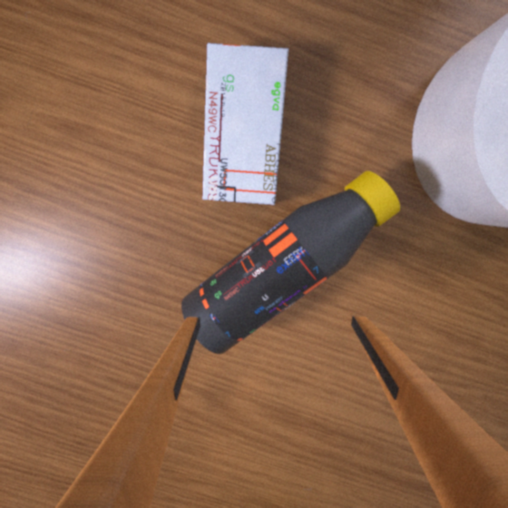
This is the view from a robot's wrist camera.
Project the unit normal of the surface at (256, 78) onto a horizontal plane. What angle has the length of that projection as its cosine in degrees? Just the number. 90
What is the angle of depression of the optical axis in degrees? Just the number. 78
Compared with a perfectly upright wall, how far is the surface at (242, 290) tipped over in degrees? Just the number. 70
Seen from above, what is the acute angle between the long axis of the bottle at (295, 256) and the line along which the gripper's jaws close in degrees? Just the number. 38
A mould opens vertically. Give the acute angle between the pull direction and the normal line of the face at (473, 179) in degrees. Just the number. 90
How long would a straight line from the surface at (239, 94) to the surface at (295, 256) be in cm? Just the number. 9
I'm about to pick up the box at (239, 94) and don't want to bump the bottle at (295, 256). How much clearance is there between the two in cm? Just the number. 1
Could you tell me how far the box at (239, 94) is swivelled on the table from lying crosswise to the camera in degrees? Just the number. 86
